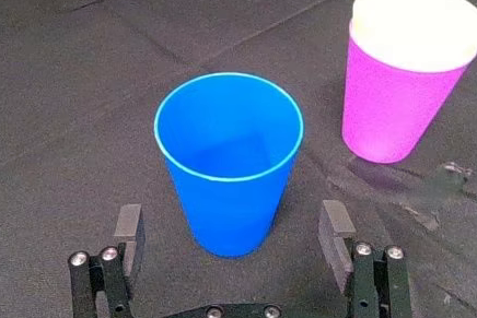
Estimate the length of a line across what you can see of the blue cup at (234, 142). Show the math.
Real size: about 8.2 cm
Opposite edges: (208, 75), (268, 230)
Size in the image = sqrt((268 - 208)^2 + (230 - 75)^2) = 166 px
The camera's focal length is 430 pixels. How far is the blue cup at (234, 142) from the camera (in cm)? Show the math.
Depth = focal length * real size / size in the image = 430 * 8.2 / 166 = 21.2 cm
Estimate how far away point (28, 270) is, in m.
0.224
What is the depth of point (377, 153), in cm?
25.7
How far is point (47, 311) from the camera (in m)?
0.208
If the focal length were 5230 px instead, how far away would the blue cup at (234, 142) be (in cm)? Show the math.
Depth = focal length * real size / size in the image = 5230 * 8.2 / 166 = 258.3 cm
